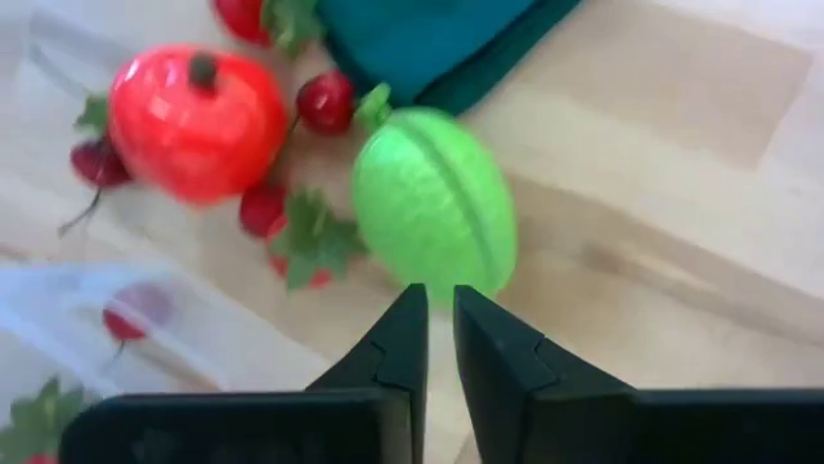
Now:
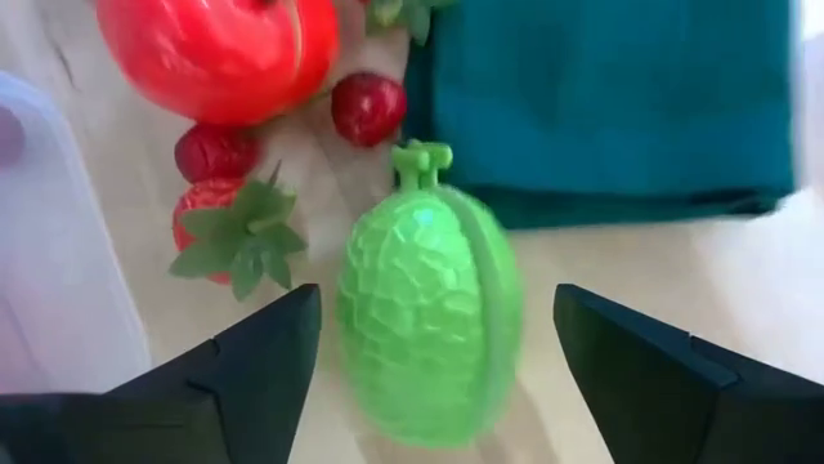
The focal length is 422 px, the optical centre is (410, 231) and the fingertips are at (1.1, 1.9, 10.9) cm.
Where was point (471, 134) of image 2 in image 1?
[395, 61]
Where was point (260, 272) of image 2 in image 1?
[343, 256]
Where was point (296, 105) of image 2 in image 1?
[281, 137]
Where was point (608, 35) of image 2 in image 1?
out of view
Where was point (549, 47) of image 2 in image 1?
out of view
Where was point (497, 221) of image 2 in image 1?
[444, 113]
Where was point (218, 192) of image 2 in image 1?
[280, 222]
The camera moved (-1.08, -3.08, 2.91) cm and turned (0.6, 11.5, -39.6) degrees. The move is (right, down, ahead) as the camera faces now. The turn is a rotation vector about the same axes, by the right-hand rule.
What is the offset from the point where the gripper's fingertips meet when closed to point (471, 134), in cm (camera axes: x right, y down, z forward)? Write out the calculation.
In image 1: (395, 61)
Lens distortion: small
Without the rotation = (395, 61) rotated by (-0.6, -11.5, 39.6) degrees = (427, 67)
Parallax in y = 67 - 134 = -67 px
Pixels from centre = 67 - 231 = -164 px
Depth = (focal length × move down - pixels from centre × move ahead) / parallax = (422 × (-3.08) - (-164) × 2.91) / (-67) = (-1299.76 - (-477.24)) / (-67) = -822.52 / (-67) = 12.3 cm
Right of the camera = (x - centre x) × depth / focal length = (471 - 410) × 12.3 / 422 = 1.8 cm
Down from the camera = (y - centre y) × depth / focal length = (134 - 231) × 12.3 / 422 = -2.8 cm
Offset = (right, down, depth) - fingertips = (1.8, -2.8, 12.3) - (1.1, 1.9, 10.9) = (0.7, -4.7, 1.4) cm
Would closing now pinch that exact spot? no
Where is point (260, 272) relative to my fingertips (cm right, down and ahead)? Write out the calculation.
In image 1: (343, 256)
Lens distortion: small
Without the rotation = (343, 256) rotated by (-0.6, -11.5, 39.6) degrees = (257, 181)
Parallax in y = 181 - 272 = -91 px
Pixels from centre = 181 - 231 = -50 px
Depth = (focal length × move down - pixels from centre × move ahead) / parallax = (422 × (-3.08) - (-50) × 2.91) / (-91) = (-1299.76 - (-145.5)) / (-91) = -1154.26 / (-91) = 12.7 cm
Right of the camera = (x - centre x) × depth / focal length = (260 - 410) × 12.7 / 422 = -4.5 cm
Down from the camera = (y - centre y) × depth / focal length = (272 - 231) × 12.7 / 422 = 1.2 cm
Offset = (right, down, depth) - fingertips = (-4.5, 1.2, 12.7) - (1.1, 1.9, 10.9) = (-5.6, -0.7, 1.8) cm
Would closing now pinch that exact spot? no
